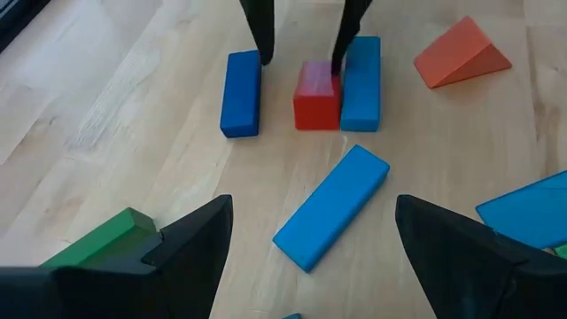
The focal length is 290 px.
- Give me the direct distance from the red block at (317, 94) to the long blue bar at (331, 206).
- Close to 7.2 centimeters.
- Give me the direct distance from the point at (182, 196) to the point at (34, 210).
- Close to 11.4 centimeters.
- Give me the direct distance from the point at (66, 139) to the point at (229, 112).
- Close to 14.5 centimeters.
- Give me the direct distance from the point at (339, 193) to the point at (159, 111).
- Close to 16.1 centimeters.
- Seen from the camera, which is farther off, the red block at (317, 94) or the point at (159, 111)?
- My answer is the point at (159, 111).
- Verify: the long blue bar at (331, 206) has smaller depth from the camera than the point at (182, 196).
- Yes.
